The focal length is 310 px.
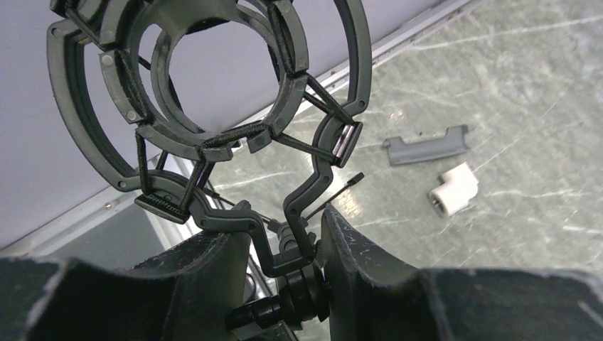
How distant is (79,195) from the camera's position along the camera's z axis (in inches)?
15.78

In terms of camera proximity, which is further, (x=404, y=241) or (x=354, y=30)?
(x=404, y=241)

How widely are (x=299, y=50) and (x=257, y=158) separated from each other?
1.081 ft

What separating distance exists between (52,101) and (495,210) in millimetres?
484

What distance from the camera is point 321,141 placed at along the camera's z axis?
0.111 m

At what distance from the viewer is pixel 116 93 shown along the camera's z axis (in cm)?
9.5

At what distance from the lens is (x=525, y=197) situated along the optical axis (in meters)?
0.396

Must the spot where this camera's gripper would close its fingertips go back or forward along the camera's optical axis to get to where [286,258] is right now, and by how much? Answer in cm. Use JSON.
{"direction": "back", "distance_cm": 3.0}

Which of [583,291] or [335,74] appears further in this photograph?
[335,74]

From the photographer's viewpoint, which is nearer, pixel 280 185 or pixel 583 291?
pixel 583 291

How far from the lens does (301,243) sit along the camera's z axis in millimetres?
118

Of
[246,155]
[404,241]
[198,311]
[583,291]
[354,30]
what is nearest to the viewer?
[583,291]

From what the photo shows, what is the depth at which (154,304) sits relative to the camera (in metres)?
0.048

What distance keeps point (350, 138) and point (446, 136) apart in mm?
343

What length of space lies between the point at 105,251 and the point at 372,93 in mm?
426

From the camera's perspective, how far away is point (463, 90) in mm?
418

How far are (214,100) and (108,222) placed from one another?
0.753 ft

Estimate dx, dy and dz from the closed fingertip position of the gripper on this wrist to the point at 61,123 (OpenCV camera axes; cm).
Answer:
(-20.0, -5.9, 11.2)

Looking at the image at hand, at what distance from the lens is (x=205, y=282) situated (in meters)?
0.070

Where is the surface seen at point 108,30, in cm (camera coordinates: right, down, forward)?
(-5.9, -4.4, 9.3)

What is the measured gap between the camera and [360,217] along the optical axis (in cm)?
40.4

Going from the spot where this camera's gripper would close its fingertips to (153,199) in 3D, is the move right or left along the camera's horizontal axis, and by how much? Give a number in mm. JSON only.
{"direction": "left", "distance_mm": 47}

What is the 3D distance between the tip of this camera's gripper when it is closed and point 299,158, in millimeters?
274

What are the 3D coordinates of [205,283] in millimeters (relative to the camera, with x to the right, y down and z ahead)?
(-22, 26, 70)

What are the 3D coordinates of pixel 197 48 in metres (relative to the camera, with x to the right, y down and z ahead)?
(-0.092, -0.111, 0.272)

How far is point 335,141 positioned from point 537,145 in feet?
1.383

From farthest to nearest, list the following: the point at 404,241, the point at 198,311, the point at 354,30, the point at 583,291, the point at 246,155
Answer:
the point at 246,155, the point at 404,241, the point at 354,30, the point at 198,311, the point at 583,291
